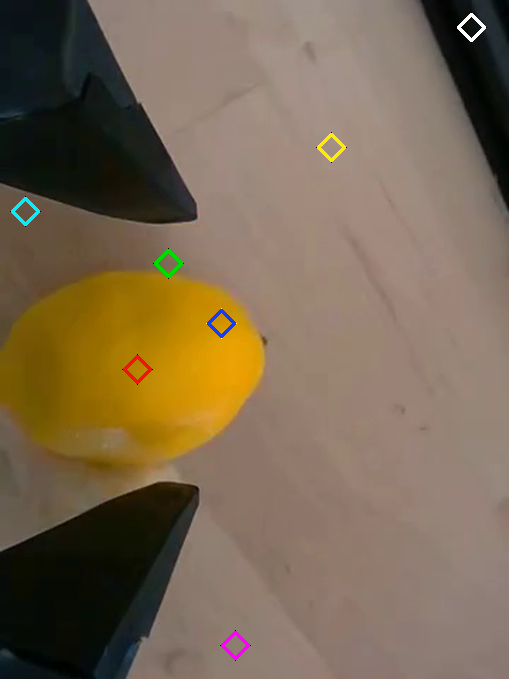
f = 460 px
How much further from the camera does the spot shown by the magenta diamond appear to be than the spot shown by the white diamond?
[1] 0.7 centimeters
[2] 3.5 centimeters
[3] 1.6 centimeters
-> [2]
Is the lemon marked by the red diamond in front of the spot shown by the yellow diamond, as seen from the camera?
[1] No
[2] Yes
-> [2]
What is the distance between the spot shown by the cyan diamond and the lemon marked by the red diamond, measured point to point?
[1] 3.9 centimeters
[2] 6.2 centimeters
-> [2]
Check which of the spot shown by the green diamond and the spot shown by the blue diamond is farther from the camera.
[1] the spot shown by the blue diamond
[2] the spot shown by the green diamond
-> [2]
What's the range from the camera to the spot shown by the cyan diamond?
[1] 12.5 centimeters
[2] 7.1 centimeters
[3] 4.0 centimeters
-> [1]
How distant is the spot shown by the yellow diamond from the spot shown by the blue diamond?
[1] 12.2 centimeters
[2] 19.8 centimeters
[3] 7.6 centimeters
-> [3]
